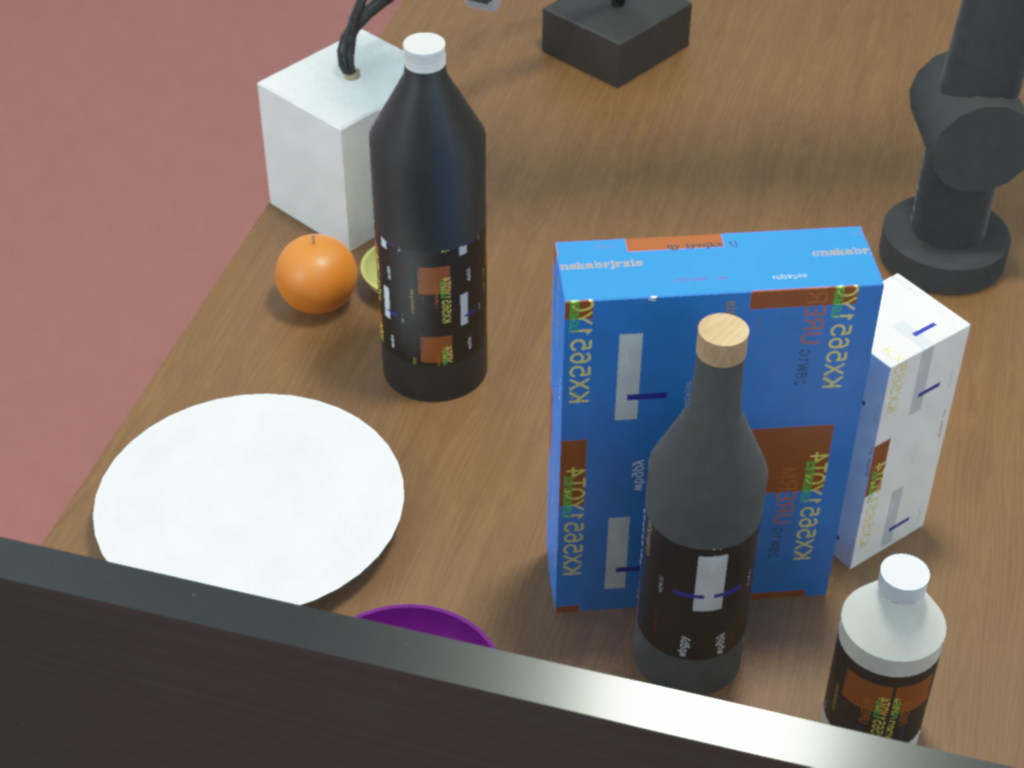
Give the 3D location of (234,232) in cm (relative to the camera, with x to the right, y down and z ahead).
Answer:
(-41.9, -22.8, 260.5)

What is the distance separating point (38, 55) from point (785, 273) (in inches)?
86.54

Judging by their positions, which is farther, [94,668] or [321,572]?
[321,572]

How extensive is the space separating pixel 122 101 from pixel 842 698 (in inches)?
80.94

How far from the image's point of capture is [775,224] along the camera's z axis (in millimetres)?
1604

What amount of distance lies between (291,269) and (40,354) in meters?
1.043

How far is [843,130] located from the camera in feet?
5.645

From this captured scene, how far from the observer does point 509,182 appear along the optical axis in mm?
1652

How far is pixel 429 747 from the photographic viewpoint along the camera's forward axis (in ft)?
2.226

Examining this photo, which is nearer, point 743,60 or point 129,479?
point 129,479

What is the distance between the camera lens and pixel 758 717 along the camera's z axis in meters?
0.636

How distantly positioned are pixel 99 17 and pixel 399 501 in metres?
2.025

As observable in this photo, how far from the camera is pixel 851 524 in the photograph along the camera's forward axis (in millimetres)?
1261

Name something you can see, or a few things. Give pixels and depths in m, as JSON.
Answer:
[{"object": "box", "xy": [646, 385], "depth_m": 1.110}]

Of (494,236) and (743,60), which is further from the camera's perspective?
(743,60)

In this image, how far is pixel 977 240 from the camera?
1.520 meters

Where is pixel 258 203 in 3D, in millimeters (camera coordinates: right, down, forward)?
(-390, -278, 2660)

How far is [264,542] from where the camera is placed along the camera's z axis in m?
1.298
